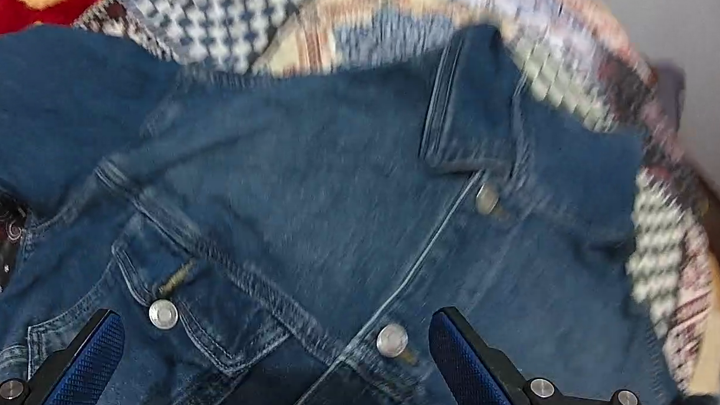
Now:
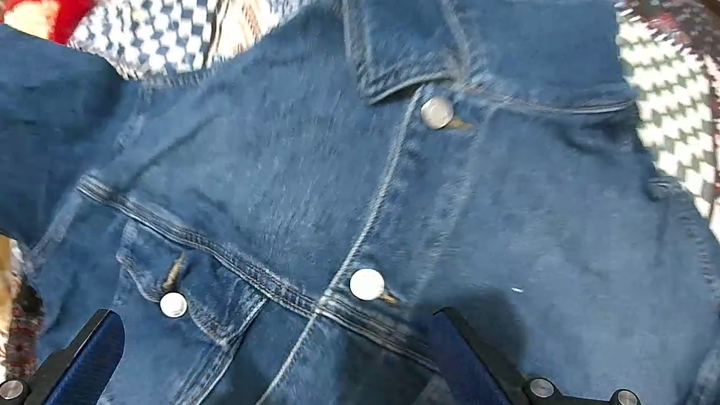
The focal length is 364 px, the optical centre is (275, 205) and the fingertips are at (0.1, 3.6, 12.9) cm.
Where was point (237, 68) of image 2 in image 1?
[302, 91]
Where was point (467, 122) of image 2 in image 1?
[507, 214]
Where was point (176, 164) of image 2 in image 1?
[207, 168]
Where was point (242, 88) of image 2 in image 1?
[301, 112]
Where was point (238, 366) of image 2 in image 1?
[237, 401]
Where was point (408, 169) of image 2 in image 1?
[450, 242]
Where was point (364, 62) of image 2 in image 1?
[439, 133]
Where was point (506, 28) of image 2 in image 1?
[554, 143]
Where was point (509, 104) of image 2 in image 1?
[542, 209]
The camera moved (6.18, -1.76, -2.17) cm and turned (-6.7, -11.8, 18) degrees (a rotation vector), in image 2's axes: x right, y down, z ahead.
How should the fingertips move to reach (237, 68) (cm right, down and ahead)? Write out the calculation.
Match in image 1: (302, 91)
Lens distortion: small
Without the rotation = (302, 91) rotated by (6.7, 11.8, -18) degrees = (334, 24)
Shift in x = 334 - 237 = 97 px
Pixels from centre = 334 - 275 = 59 px
Depth = (focal length × move right - pixels from centre × move ahead) / shift = (364 × 6.18 - 59 × (-2.17)) / 97 = (2249.52 - (-128.03)) / 97 = 2377.55 / 97 = 24.5 cm
Right of the camera ≈ -2.7 cm
Down from the camera ≈ -9.8 cm
From the fingertips = (right, down, depth) - fingertips = (-2.7, -9.8, 24.5) - (0.1, 3.6, 12.9) = (-2.8, -13.4, 11.6) cm
Would closing now pinch that exact spot? no
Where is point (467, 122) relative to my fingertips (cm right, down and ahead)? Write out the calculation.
Match in image 1: (507, 214)
Lens distortion: too large to triangulate
Depth ≈ 17.3 cm
Right of the camera ≈ 10.4 cm
Down from the camera ≈ -4.5 cm
From the fingertips = (right, down, depth) - fingertips = (10.4, -4.5, 17.3) - (0.1, 3.6, 12.9) = (10.3, -8.1, 4.4) cm
Would closing now pinch that exact spot? no
